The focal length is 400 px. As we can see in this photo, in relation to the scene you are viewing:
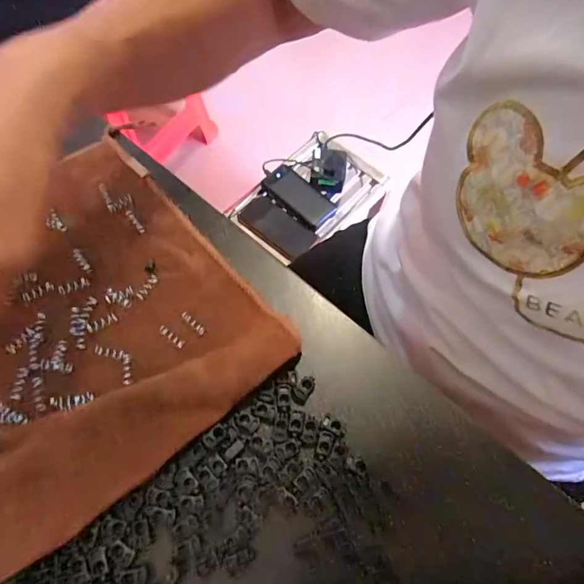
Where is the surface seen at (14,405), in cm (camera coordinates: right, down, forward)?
(-16.4, 6.7, 24.0)

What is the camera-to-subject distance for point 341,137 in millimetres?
891

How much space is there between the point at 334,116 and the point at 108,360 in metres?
0.80

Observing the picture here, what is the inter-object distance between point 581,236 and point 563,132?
0.05 meters

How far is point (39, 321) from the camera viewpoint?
259mm

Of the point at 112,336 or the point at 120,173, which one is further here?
the point at 120,173

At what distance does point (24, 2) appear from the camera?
71.6 cm

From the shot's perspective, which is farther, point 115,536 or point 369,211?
point 369,211

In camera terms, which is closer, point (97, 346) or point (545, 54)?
point (545, 54)

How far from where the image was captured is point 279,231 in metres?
0.79

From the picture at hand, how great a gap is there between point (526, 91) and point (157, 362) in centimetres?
24.7

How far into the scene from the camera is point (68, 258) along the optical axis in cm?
27.8

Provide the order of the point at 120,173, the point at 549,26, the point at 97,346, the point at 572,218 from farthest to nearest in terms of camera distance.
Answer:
the point at 120,173 → the point at 97,346 → the point at 572,218 → the point at 549,26

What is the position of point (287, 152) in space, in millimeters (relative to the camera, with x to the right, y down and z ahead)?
(-11, -323, 935)

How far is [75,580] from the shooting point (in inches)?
8.10

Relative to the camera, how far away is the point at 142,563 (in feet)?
0.69

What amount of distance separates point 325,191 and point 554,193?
0.67 metres

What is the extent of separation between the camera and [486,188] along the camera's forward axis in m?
0.23

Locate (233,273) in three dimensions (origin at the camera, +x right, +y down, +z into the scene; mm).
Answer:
(-40, -13, 280)

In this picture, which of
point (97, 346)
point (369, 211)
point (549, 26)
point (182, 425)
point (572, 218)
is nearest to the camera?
point (549, 26)

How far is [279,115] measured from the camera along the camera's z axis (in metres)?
0.86

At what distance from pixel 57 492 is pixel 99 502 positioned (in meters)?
0.02

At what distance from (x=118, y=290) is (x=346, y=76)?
2.411 feet
